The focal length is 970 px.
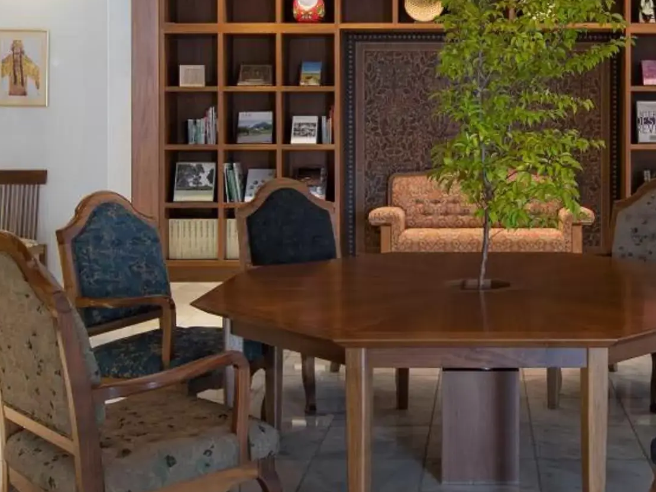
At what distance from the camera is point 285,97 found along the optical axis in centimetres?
822

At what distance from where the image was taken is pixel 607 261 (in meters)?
4.14

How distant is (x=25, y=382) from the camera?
2.84m

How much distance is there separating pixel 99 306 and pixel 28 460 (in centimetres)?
125

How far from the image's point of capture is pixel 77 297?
4071mm

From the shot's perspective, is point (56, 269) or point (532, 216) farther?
point (56, 269)

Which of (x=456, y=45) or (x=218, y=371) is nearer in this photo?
(x=456, y=45)

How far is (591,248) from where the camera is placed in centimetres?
787

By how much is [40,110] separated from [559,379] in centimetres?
458

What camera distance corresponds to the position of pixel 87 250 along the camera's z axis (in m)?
4.14

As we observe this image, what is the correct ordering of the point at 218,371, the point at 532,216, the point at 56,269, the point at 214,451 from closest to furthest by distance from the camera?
the point at 214,451, the point at 532,216, the point at 218,371, the point at 56,269

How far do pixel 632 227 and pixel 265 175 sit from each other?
4.20 m

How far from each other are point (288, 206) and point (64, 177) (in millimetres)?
3330

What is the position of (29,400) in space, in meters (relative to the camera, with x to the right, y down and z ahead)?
(-0.78, 0.40, 2.85)

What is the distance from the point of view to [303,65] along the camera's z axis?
317 inches

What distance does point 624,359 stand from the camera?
284 centimetres

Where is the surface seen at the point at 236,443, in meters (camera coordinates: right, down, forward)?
(-0.24, 0.54, 2.89)

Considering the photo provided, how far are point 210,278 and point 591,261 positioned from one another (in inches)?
174

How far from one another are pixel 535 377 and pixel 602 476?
7.50 ft

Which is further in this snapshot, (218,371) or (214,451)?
(218,371)

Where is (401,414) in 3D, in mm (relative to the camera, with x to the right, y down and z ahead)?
(351, 756, 4538)

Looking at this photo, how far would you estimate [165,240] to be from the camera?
820 centimetres

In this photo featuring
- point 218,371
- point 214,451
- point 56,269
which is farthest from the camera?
point 56,269
